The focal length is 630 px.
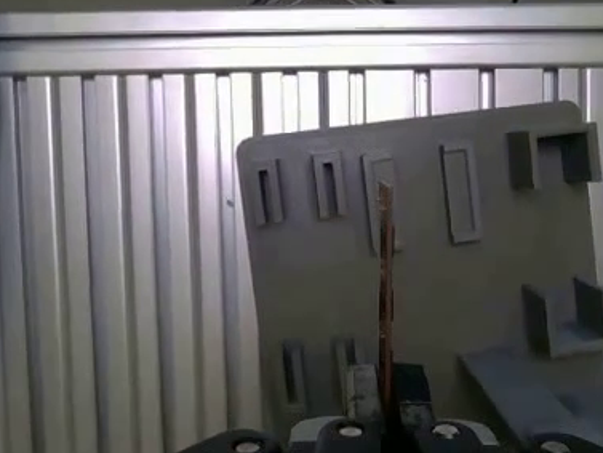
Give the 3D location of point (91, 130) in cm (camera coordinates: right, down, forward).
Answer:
(-12.4, -5.7, 37.9)

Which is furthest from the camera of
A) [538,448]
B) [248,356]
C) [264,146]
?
[248,356]

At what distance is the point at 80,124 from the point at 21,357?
0.145 m

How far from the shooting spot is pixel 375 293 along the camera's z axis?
379mm

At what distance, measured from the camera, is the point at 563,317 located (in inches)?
14.92

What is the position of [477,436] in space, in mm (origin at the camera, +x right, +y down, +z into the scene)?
(33, 39, 120)

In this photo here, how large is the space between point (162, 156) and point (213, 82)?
0.175 feet

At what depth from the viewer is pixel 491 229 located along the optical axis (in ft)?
1.226

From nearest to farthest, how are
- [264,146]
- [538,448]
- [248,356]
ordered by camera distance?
[538,448]
[264,146]
[248,356]

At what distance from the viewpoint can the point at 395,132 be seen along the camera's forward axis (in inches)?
14.48

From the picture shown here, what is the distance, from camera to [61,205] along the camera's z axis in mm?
382

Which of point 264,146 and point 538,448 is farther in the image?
point 264,146

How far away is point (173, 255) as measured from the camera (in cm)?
38.5

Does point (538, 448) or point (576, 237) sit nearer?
point (538, 448)

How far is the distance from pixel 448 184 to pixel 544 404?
12.9 centimetres

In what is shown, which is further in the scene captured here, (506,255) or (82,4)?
(82,4)

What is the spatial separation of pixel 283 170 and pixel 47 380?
0.192 m

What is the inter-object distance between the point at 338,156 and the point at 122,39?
0.145 m

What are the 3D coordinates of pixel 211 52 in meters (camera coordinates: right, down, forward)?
(-0.053, -0.103, 0.370)

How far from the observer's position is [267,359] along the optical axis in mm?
384

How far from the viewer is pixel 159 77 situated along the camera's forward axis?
0.375 m

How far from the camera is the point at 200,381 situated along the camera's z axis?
394 mm

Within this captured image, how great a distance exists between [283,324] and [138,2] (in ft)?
3.062
